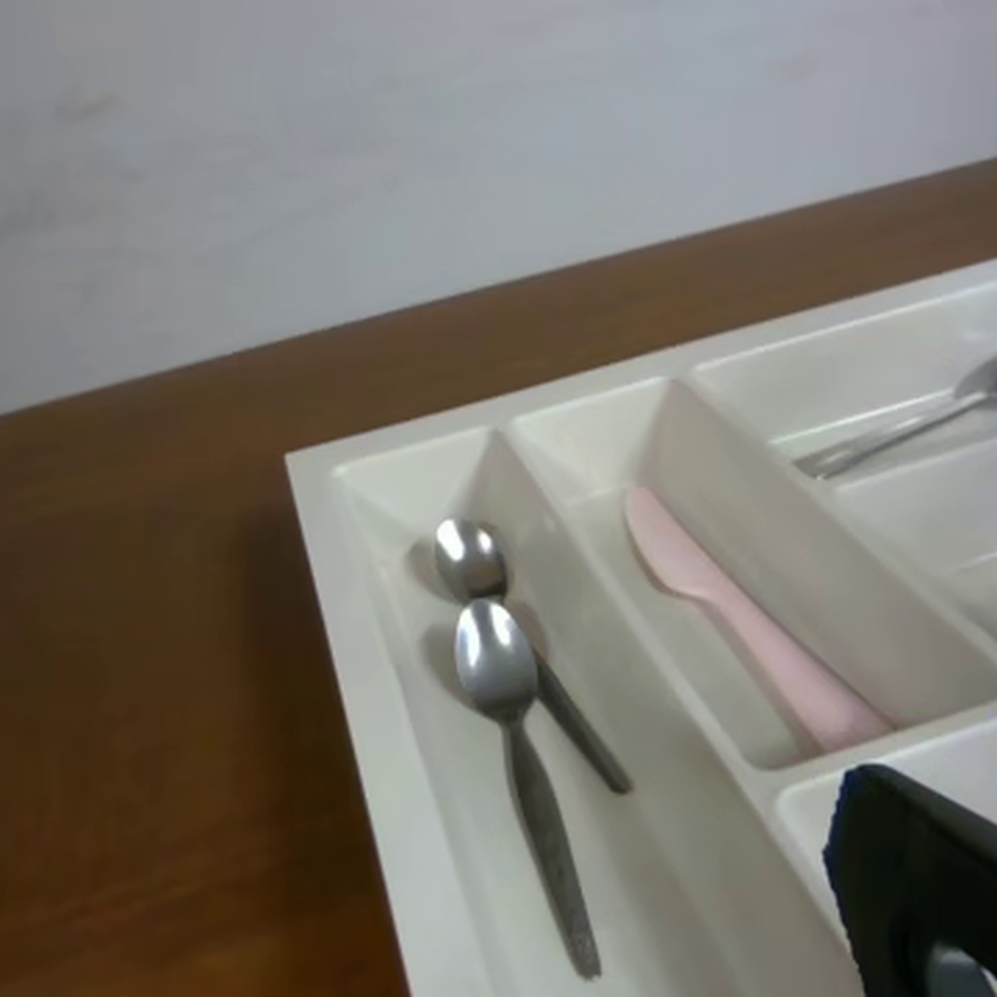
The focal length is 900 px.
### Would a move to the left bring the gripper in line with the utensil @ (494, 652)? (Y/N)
N

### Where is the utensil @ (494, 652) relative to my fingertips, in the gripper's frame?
right 2.9 cm, down 11.6 cm, forward 19.2 cm

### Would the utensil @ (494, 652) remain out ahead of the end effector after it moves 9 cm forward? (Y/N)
Y

